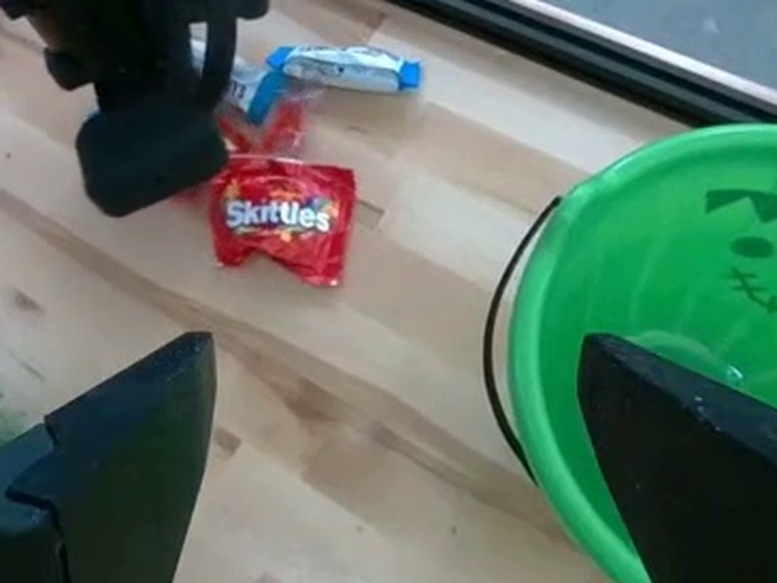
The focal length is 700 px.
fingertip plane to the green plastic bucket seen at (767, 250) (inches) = 6.6
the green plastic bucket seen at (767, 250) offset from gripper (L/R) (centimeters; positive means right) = 15.9
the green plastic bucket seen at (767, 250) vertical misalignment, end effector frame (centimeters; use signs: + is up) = -4.1
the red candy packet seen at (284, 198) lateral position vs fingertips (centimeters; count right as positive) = -4.7
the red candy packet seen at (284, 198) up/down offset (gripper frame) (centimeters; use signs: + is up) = -4.9
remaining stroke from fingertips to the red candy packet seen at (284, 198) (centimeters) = 27.1
